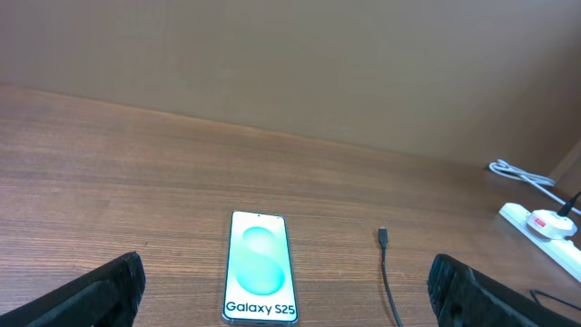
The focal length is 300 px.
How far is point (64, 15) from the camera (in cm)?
46.6
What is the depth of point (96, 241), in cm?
28.8
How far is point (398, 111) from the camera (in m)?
0.68
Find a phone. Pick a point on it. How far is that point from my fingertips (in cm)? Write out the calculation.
Where the fingertips would meet: at (288, 268), depth: about 9.5 cm
Phone: at (259, 303), depth: about 26.9 cm
Ahead = object depth - fingertip depth = 26.9 - 9.5 = 17.4 cm
Right of the fingertips: about -2.8 cm
Down from the fingertips: about 9.5 cm
Distance = sqrt(ahead^2 + right^2 + down^2) = sqrt(17.4^2 + (-2.8)^2 + 9.5^2) = 20.0 cm
